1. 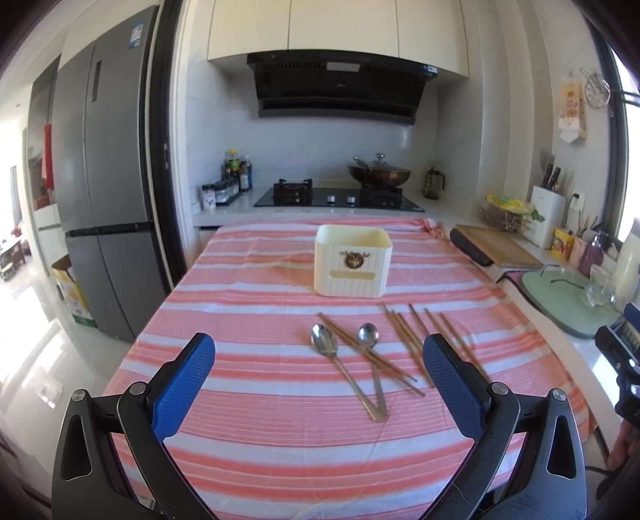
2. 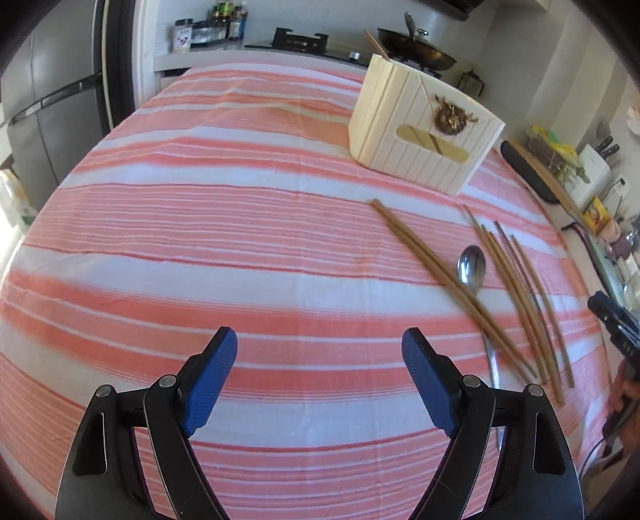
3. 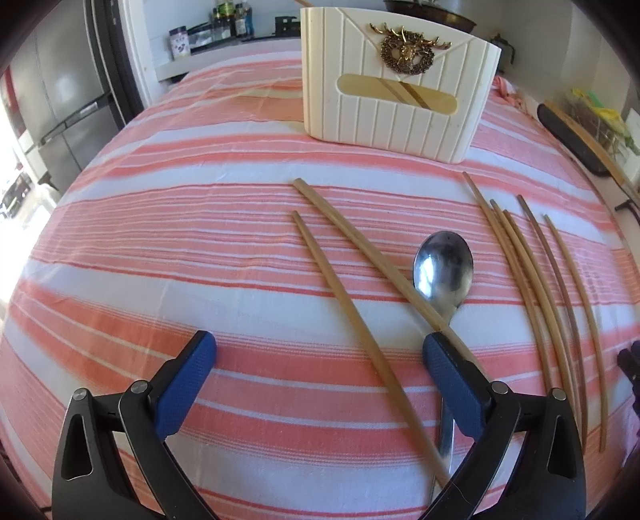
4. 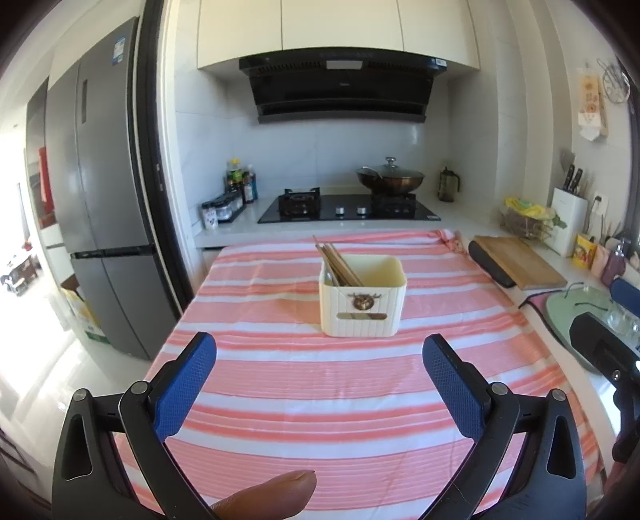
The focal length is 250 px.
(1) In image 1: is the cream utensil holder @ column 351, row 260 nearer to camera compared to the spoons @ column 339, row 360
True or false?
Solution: False.
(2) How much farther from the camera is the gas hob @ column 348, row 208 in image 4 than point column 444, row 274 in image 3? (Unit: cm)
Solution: 95.4 centimetres.
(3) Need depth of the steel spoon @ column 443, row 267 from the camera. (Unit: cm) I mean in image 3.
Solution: About 11.2 centimetres.
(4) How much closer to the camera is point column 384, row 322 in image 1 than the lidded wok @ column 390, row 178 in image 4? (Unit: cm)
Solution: 45.9 centimetres.
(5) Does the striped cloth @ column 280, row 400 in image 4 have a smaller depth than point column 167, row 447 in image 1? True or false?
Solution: False.
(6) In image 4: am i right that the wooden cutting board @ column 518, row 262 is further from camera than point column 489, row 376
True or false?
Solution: True.
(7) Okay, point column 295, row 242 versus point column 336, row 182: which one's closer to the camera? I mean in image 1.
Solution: Point column 295, row 242.
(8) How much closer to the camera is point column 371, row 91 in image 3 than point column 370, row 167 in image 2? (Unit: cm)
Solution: 10.7 centimetres.
